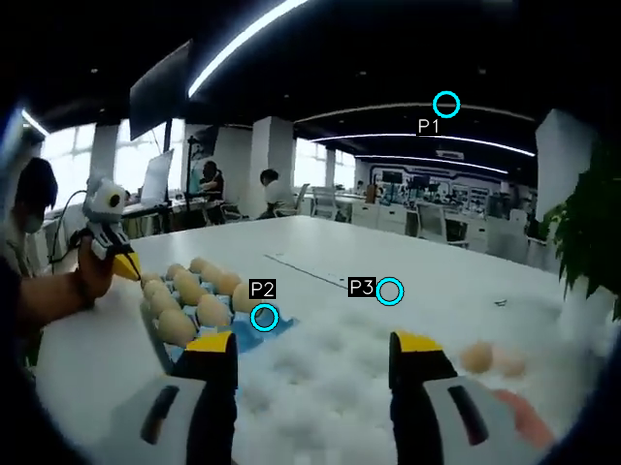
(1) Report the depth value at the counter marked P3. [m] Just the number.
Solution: 0.362
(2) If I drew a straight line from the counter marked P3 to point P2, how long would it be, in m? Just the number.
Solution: 0.241
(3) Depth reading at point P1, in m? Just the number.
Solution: 2.388
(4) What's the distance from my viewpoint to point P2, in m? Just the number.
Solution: 0.234
